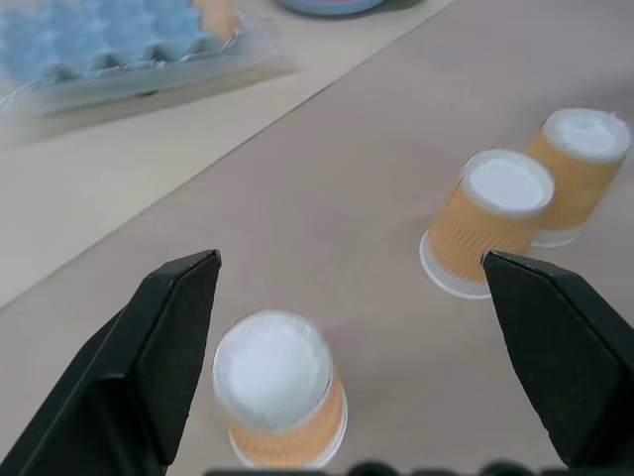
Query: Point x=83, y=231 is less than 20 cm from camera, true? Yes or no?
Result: no
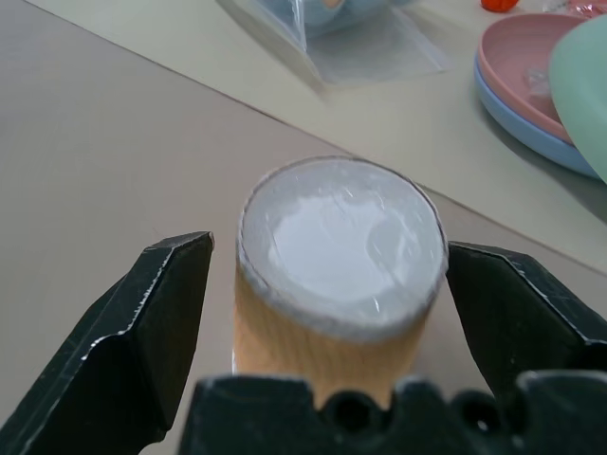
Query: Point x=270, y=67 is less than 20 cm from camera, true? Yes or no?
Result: no
